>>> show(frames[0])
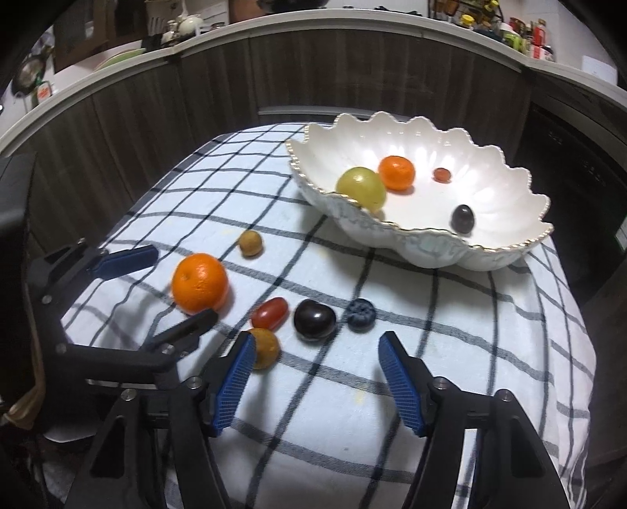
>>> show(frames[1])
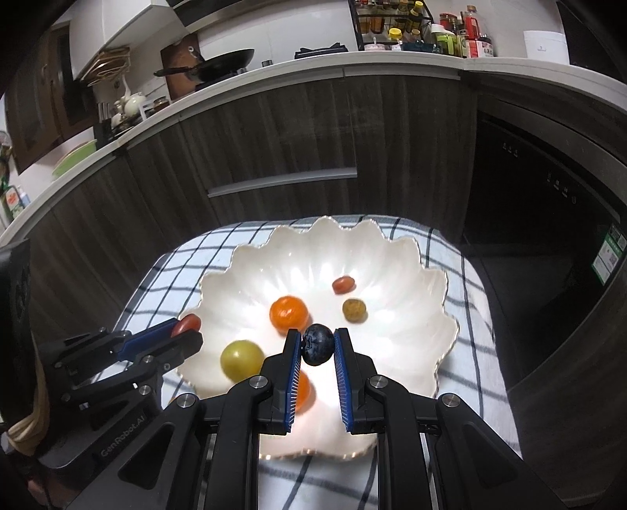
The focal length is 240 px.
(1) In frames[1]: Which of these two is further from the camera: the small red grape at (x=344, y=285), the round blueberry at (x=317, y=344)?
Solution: The small red grape
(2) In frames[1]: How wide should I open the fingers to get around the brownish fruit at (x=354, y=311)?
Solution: About 2.7 cm
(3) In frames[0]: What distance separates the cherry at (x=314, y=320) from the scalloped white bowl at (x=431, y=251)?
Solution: About 8.5 cm
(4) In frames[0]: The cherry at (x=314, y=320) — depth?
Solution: About 14.7 cm
